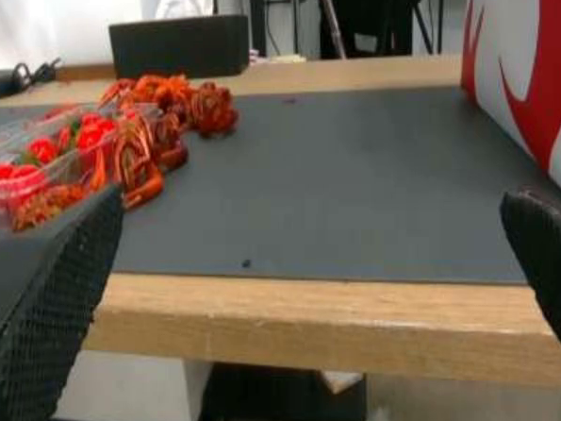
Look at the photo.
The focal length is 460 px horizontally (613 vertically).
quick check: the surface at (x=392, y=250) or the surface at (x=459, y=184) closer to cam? the surface at (x=392, y=250)
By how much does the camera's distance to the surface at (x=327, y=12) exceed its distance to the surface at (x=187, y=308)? about 232.4 centimetres
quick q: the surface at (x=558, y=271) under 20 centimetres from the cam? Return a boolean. true
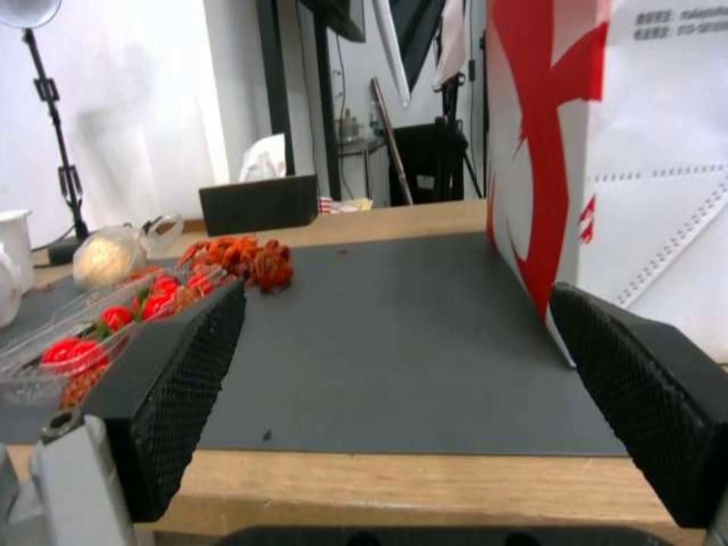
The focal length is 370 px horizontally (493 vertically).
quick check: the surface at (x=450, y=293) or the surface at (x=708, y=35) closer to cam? the surface at (x=708, y=35)
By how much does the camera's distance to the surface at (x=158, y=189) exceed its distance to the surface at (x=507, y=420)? about 66.0 centimetres
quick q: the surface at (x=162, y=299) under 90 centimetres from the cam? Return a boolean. true
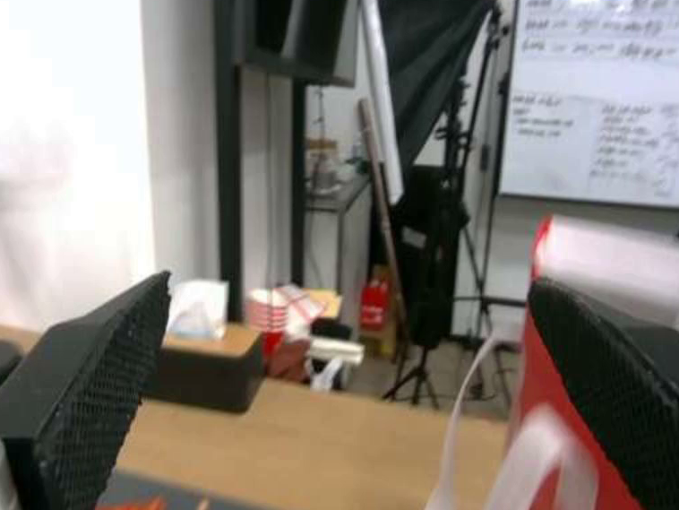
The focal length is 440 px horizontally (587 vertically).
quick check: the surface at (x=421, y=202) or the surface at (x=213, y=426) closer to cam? the surface at (x=213, y=426)
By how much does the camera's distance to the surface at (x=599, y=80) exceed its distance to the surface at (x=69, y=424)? about 208.8 centimetres
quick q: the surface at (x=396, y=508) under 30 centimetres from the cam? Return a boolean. false
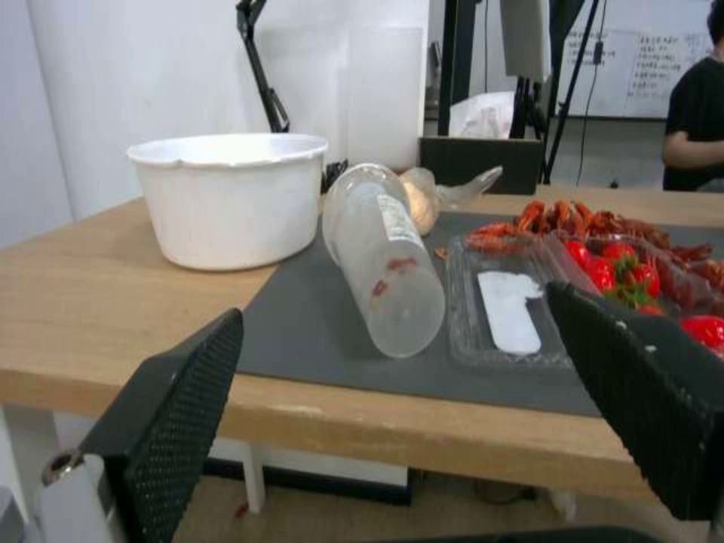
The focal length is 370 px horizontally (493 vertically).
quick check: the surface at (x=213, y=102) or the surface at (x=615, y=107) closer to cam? the surface at (x=213, y=102)
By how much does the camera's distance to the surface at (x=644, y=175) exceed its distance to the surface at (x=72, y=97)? about 162.5 centimetres
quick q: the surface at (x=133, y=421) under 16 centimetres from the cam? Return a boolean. true
